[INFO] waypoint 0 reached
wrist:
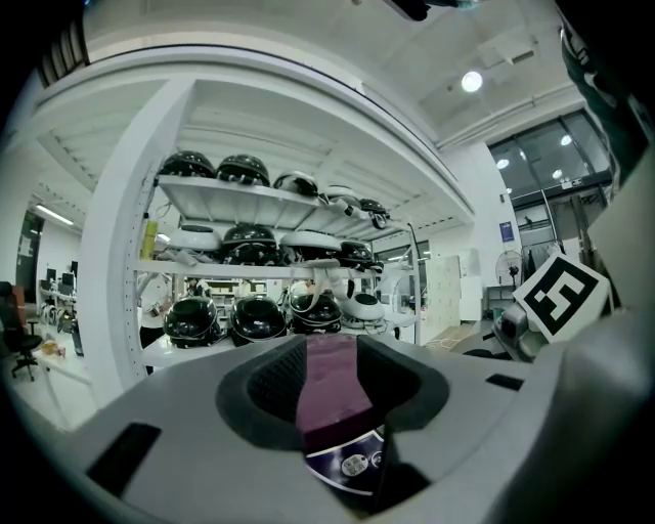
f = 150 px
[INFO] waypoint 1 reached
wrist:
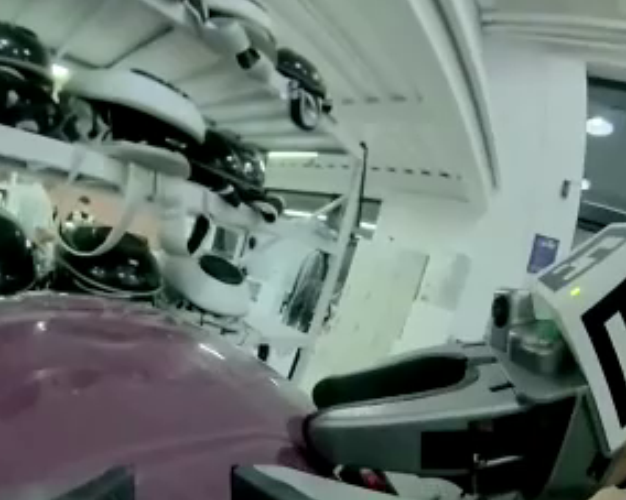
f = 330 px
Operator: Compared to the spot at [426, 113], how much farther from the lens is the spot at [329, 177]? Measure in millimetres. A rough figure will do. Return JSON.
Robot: {"value_mm": 2510}
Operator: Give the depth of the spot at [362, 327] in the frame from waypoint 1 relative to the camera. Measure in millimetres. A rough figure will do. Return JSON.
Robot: {"value_mm": 4194}
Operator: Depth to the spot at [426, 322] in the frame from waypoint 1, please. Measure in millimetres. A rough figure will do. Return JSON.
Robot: {"value_mm": 4030}
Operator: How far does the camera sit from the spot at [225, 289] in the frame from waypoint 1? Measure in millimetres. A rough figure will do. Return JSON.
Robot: {"value_mm": 1050}
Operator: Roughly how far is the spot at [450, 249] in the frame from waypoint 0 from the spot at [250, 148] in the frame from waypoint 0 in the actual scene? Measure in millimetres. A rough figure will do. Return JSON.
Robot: {"value_mm": 4645}
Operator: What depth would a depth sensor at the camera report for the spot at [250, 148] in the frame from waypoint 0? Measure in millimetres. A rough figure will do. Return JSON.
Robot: {"value_mm": 1479}
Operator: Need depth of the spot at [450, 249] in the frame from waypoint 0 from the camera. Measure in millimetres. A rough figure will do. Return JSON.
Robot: {"value_mm": 3416}
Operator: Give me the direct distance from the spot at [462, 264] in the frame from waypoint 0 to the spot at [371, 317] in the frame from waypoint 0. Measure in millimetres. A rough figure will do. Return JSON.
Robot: {"value_mm": 3561}
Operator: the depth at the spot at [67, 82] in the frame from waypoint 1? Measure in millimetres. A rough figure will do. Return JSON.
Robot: {"value_mm": 667}
